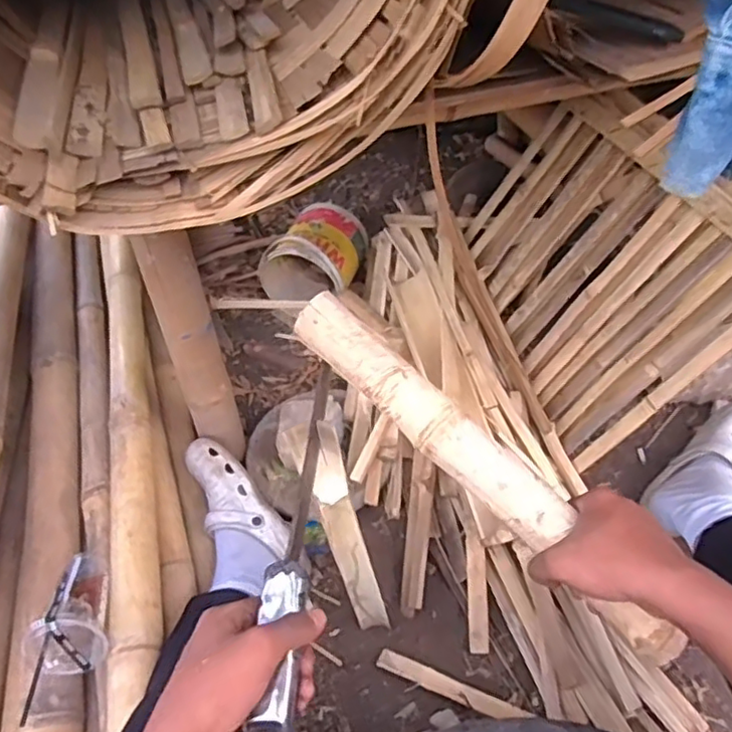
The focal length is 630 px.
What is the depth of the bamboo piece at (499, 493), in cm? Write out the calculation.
Opposite edges: (306, 305), (682, 649)
Real size ~ 42.9 cm
Apparent size = sqrt((682 - 306)**2 + (649 - 305)**2) = 510 px
Depth = focal length * real size / apparent size = 630 * 42.9 / 510 = 53.0 cm
